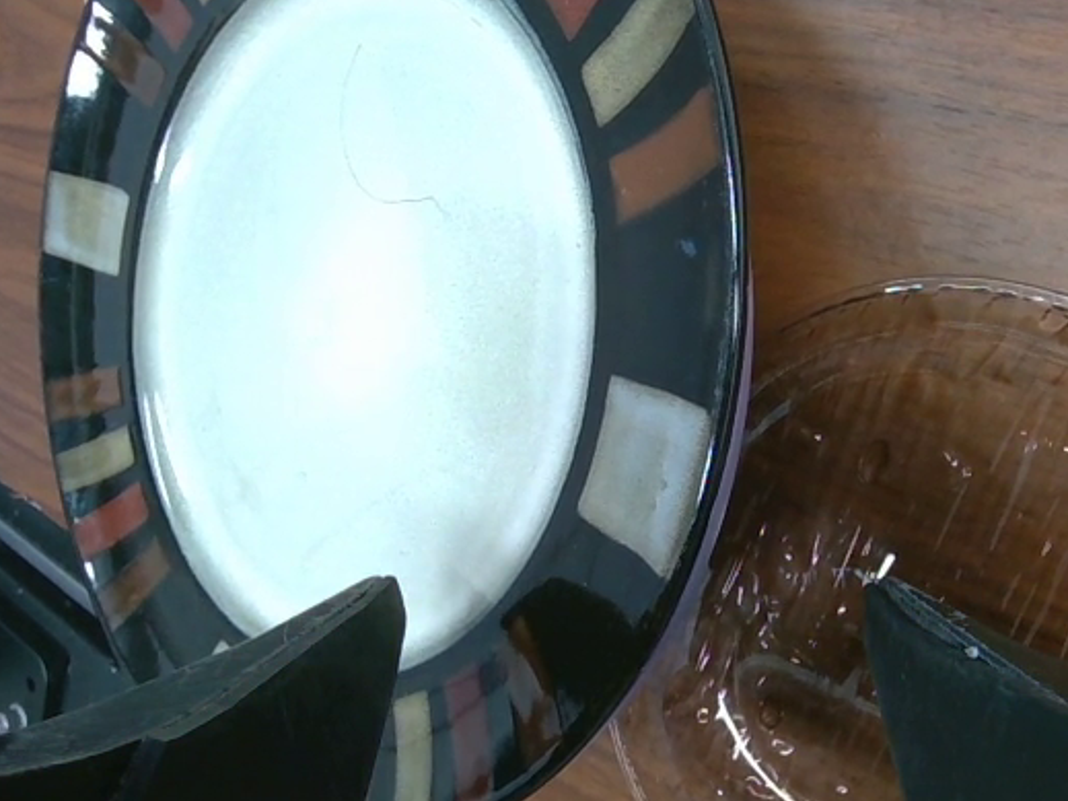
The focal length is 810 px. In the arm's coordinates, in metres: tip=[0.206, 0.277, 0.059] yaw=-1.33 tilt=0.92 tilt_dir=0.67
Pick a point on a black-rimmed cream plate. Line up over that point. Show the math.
Black-rimmed cream plate: at (398, 256)
Where the gripper would land: (628, 594)
Error right in the image ≈ -0.058 m
Error up in the image ≈ 0.068 m
Image right, in the arm's axes = (cos(yaw), sin(yaw)) = (cos(-1.33), sin(-1.33)) = (0.238, -0.971)
Image up, in the arm's axes = (-sin(yaw), cos(yaw)) = (0.971, 0.238)
Move = error right × image right + error up × image up = -0.058 × (0.238, -0.971) + 0.068 × (0.971, 0.238) = (0.052, 0.073) m
Goal = tip + move = (0.206, 0.277) + (0.052, 0.073) = (0.258, 0.350) m
Distance to move = √(0.052² + 0.073²) = 0.090 m
Lined up to begin with (within 0.02 m)? 0.090 ≥ 0.02, so no
